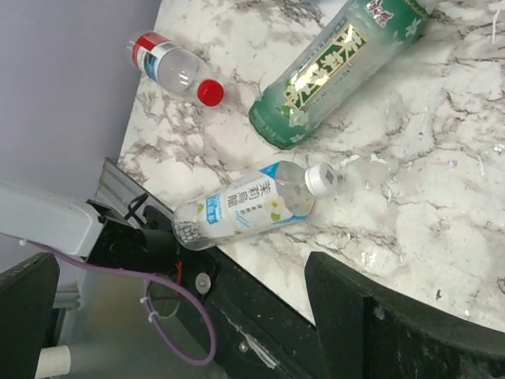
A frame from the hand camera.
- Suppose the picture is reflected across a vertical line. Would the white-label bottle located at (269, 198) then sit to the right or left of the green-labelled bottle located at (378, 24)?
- Right.
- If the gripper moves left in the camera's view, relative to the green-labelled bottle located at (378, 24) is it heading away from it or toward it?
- Away from it.
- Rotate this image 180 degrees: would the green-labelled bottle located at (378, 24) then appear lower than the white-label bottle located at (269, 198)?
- Yes.
